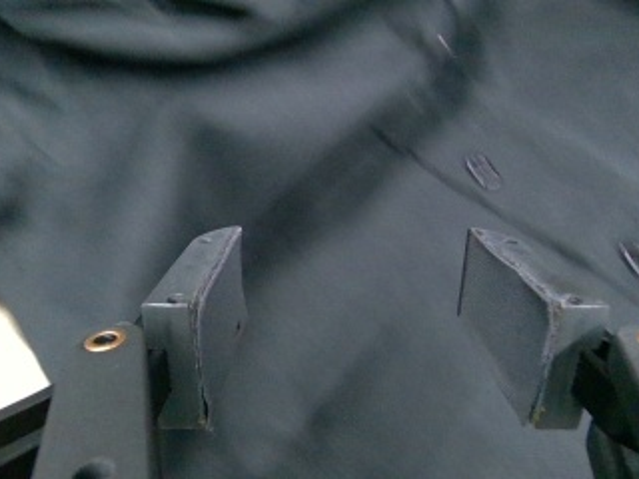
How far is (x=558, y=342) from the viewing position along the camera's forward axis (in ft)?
0.233

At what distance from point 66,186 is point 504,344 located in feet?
0.658

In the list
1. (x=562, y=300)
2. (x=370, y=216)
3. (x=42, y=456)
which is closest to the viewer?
(x=42, y=456)

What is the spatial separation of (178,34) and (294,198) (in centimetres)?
10.5

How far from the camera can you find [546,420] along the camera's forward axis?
0.075m

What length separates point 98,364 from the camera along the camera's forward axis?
62 millimetres

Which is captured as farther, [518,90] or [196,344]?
[518,90]

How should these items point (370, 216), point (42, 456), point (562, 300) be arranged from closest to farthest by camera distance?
point (42, 456) < point (562, 300) < point (370, 216)

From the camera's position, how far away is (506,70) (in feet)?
0.801

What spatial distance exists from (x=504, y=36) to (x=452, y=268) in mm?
145

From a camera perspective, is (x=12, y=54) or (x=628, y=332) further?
(x=12, y=54)

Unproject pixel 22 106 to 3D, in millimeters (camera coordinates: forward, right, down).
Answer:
(222, -154, -69)

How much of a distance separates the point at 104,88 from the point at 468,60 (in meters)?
0.200

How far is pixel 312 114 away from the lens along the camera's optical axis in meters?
0.218

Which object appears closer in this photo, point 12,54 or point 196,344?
point 196,344

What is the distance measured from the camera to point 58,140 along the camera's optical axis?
0.704 ft

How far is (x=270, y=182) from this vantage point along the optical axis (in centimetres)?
20.9

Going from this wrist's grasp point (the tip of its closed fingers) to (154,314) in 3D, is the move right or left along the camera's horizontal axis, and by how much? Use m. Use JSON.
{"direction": "left", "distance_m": 0.036}

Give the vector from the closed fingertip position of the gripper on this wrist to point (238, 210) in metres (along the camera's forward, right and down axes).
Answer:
(0.092, -0.047, -0.021)

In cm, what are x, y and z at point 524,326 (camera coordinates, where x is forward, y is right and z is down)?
(7.9, 3.7, 1.6)

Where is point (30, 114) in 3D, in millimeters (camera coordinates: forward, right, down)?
(221, -148, -64)

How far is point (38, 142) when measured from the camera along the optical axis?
21.3 cm

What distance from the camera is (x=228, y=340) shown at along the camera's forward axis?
89 mm

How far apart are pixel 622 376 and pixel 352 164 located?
16.9 centimetres

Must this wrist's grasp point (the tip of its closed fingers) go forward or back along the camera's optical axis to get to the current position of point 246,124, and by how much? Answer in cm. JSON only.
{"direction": "forward", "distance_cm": 10.0}

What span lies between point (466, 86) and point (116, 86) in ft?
0.622

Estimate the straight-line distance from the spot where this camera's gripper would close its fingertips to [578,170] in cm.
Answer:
16.8
